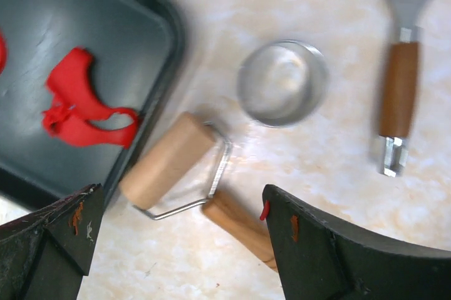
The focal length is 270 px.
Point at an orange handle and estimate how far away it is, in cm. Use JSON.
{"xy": [403, 62], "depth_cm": 21.7}
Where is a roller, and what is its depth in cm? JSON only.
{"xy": [187, 140], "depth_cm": 22.9}
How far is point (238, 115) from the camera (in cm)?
25.8
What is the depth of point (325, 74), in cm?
24.2
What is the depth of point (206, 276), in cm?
31.1
